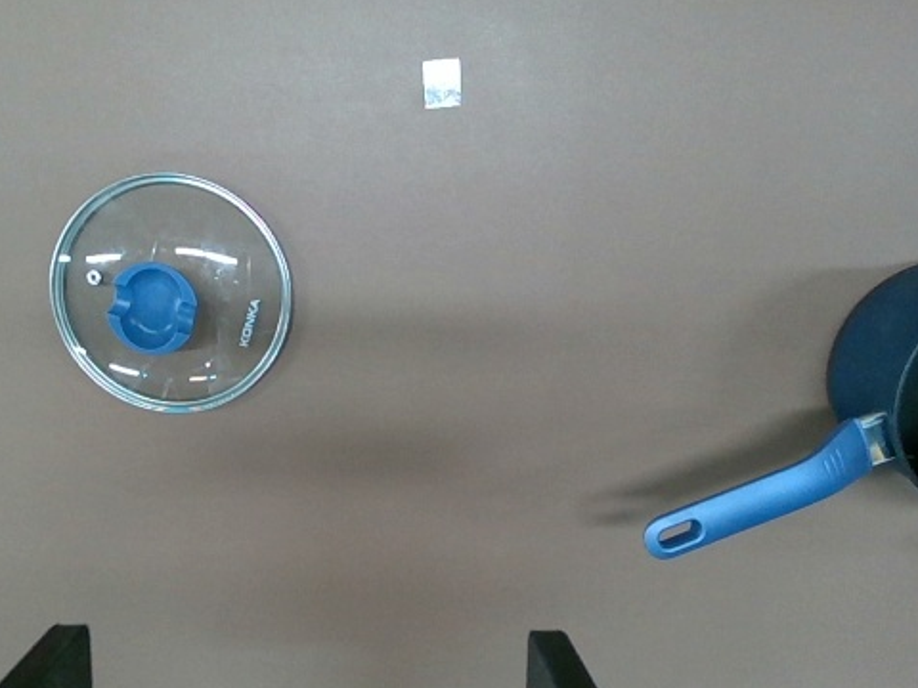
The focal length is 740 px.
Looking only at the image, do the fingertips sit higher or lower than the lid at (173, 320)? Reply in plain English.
The fingertips are lower in the image.
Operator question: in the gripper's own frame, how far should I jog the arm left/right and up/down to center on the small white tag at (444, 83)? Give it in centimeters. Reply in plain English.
The alignment correction needed for the small white tag at (444, 83) in the gripper's frame is 6.6 cm right and 22.0 cm up.
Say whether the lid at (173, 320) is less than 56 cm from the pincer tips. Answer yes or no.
yes
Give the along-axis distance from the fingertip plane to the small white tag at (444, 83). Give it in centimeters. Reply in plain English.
The approach-axis offset between the TCP and the small white tag at (444, 83) is 35.0 cm.
